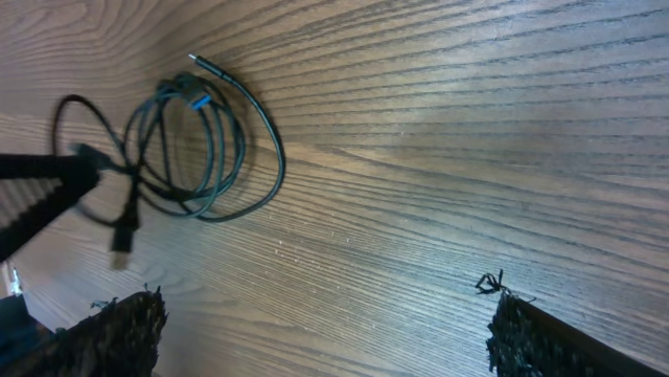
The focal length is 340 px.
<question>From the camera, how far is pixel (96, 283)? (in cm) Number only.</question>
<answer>49.9</answer>
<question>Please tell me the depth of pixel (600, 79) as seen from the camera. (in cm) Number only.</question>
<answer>15.2</answer>
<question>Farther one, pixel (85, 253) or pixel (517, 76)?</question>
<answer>pixel (85, 253)</answer>
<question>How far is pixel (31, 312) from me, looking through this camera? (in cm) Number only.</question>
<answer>71.0</answer>
